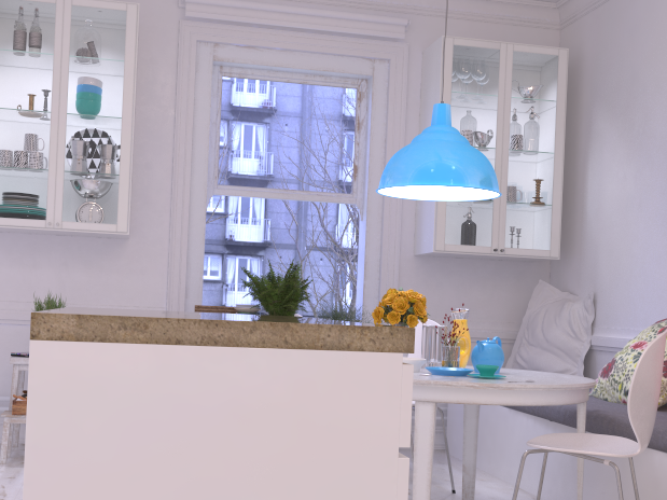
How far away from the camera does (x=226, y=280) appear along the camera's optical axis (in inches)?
363

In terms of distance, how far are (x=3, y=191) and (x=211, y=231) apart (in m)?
4.02

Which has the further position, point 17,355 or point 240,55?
point 240,55

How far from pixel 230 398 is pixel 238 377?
0.04m

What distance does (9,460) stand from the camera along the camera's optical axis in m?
4.92

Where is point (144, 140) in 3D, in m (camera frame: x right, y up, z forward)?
(-1.14, 0.66, 5.82)

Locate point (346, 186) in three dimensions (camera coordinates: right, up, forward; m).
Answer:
(0.08, 0.41, 6.23)

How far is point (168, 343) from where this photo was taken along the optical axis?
5.22ft

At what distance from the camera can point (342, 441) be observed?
165 centimetres

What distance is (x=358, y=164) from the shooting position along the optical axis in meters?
6.24

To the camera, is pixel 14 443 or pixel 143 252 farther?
pixel 143 252

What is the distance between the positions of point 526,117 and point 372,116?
965 millimetres

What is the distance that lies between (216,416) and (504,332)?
15.8 feet

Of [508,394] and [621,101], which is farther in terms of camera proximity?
[621,101]

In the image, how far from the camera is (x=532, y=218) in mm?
5914

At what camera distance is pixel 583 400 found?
366cm

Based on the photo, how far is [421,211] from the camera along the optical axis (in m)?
6.04

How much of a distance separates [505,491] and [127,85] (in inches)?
119

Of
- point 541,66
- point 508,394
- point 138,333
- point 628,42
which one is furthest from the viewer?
point 541,66

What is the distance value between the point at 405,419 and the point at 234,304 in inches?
301

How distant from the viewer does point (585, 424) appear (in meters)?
3.76

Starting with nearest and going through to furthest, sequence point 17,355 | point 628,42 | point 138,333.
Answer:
point 138,333
point 17,355
point 628,42

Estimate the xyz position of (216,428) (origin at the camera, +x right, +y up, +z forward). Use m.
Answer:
(-0.20, -0.30, 1.60)
